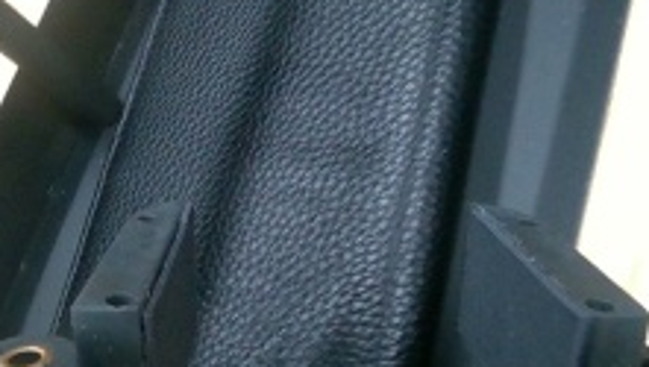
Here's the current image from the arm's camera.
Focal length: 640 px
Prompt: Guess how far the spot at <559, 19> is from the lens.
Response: That's 159mm.

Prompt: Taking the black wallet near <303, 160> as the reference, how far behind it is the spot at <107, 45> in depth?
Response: It's 59mm farther away.

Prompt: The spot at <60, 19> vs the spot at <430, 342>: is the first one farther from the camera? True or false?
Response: True.

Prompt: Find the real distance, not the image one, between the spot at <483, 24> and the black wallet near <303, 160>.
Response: About 52mm, straight-line.

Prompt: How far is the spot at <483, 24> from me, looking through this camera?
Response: About 154mm.

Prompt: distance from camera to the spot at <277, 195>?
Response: Around 147mm.

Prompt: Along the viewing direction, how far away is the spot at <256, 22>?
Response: Maybe 170mm.

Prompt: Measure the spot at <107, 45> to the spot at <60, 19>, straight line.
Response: Looks like 19mm.

